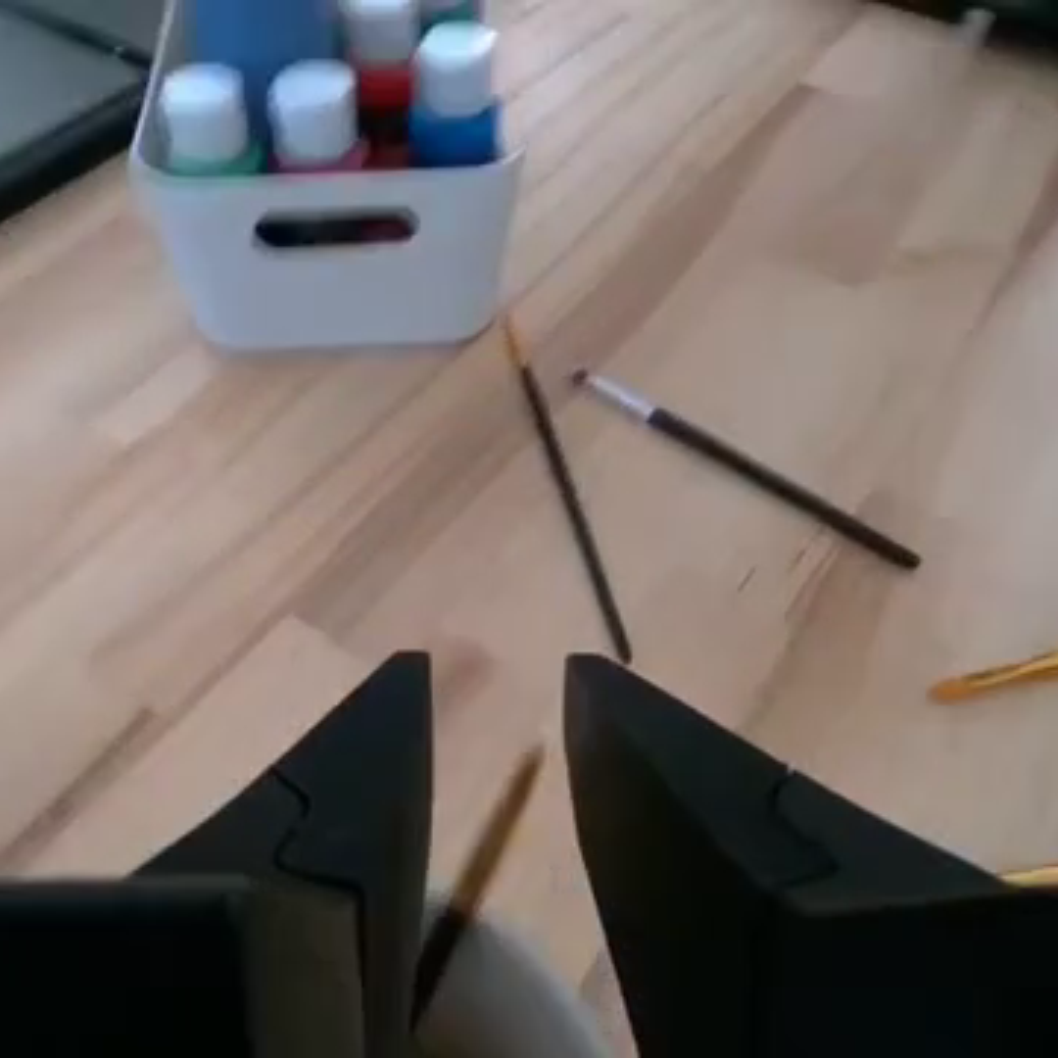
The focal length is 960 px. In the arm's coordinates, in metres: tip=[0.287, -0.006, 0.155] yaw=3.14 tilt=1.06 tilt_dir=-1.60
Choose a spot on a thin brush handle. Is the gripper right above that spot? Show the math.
Thin brush handle: at (480, 853)
Going straight down, the gripper lands at: (437, 1048)
Error right in the image ≈ 0.012 m
Error up in the image ≈ 0.048 m
Image right, in the arm's axes = (cos(yaw), sin(yaw)) = (cos(3.14), sin(3.14)) = (-1.000, 0.002)
Image up, in the arm's axes = (-sin(yaw), cos(yaw)) = (-0.002, -1.000)
Move = error right × image right + error up × image up = 0.012 × (-1.000, 0.002) + 0.048 × (-0.002, -1.000) = (-0.012, -0.048) m
New position = tip + move = (0.287, -0.006) + (-0.012, -0.048) = (0.275, -0.054) m
Distance to move = √((-0.012)² + (-0.048)²) = 0.049 m
Lined up (within 0.02 m)? 0.049 ≥ 0.02, so no
